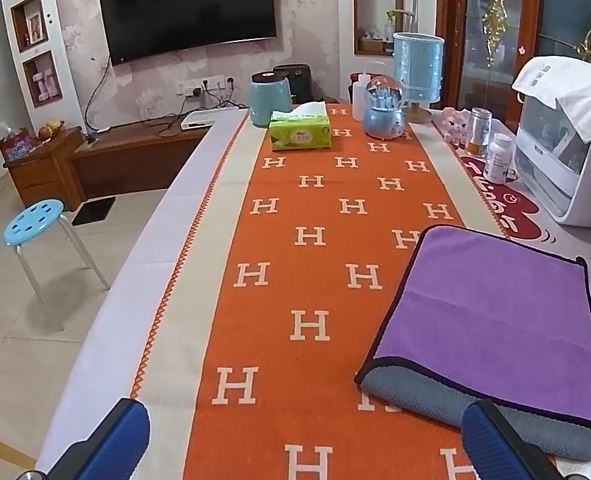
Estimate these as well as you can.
Q1. Camera-wise, point [40, 356] or point [371, 237], which is closer?
A. point [371, 237]
B. point [40, 356]
A1. A

Q2. Camera-wise, point [108, 184] or point [244, 230], which is closer?
A. point [108, 184]
B. point [244, 230]
A2. B

Q3. Camera-wise, point [70, 42] or point [283, 288], which is closer?
A. point [70, 42]
B. point [283, 288]
A3. B

Q4. Find the distance between point [223, 407] and the camera.
A. 21.3 cm
B. 34.6 cm
A4. B

Q5. Point [223, 407] from point [371, 237], distance?
A. 62.2 cm
B. 33.1 cm
C. 17.6 cm
A5. B

Q6. Estimate, in the real 3D scene, the distance from point [283, 288] to point [70, 42].
A. 263.7 cm
B. 472.3 cm
A6. A

